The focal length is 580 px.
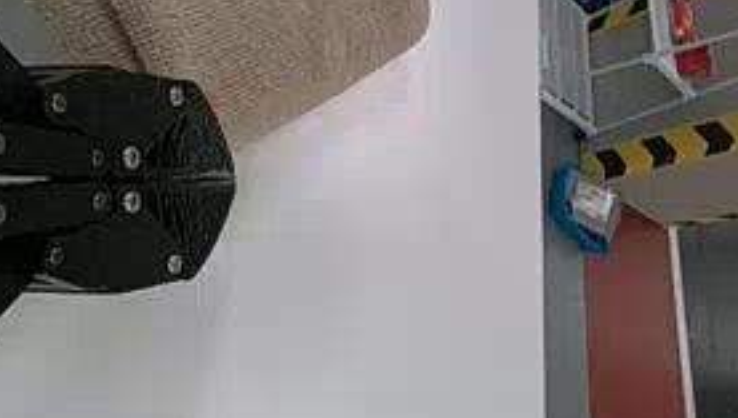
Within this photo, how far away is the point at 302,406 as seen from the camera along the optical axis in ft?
0.856

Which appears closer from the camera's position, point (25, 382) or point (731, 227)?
point (25, 382)

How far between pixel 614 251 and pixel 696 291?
868mm

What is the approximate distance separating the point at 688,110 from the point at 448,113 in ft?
6.268

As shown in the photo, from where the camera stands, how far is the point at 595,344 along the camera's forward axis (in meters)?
2.007

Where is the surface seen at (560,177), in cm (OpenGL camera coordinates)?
(67.2, 11.2, -196.3)

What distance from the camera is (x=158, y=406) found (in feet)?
0.725

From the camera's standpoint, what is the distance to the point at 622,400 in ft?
6.744

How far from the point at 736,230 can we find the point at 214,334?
13.152ft

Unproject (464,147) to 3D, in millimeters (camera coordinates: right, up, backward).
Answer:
(63, 40, -370)

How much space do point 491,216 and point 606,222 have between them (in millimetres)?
1737

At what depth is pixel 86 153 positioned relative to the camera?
0.151 metres

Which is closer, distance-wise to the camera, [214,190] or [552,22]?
[214,190]

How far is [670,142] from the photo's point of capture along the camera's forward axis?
76.59 inches

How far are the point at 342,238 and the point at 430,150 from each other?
0.090m

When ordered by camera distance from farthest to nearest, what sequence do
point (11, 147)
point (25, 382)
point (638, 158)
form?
point (638, 158) → point (25, 382) → point (11, 147)

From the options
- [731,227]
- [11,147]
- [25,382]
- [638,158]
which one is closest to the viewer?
[11,147]

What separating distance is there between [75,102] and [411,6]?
20.2cm

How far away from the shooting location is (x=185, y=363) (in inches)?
9.05

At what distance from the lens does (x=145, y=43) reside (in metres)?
0.212

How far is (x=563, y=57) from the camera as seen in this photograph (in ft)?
6.880

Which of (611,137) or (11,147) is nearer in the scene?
(11,147)

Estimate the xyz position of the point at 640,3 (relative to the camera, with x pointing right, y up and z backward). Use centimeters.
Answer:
(108.3, 81.8, -216.1)
